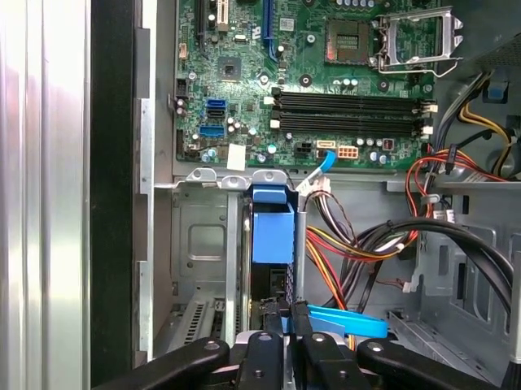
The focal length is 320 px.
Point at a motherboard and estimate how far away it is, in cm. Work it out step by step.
Location: (281, 85)
Edge pixels: (176, 84), (433, 84)
Size in pixels = 433 - 176 = 257 px
True size ≈ 24.5 cm
Depth = focal length * true size / size in pixels = 320 * 24.5 / 257 = 30.5 cm
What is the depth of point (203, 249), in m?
0.32
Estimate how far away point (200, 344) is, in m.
0.11
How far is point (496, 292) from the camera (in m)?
0.21
